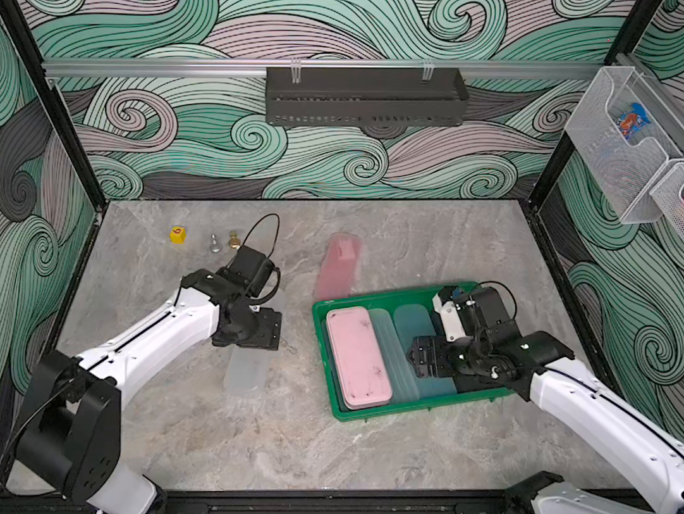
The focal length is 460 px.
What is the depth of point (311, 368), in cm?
93.3
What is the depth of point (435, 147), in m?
1.16
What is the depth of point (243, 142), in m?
1.15
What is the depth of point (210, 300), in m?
0.59
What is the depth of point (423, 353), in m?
0.76
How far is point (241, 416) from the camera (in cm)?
87.3
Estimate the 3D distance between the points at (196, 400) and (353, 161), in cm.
68.6
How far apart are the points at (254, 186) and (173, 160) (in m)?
0.22
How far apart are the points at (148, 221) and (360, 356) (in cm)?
65.8
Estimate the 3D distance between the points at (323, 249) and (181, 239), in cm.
35.5
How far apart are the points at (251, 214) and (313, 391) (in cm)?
50.0
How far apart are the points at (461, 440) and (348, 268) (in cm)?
42.8
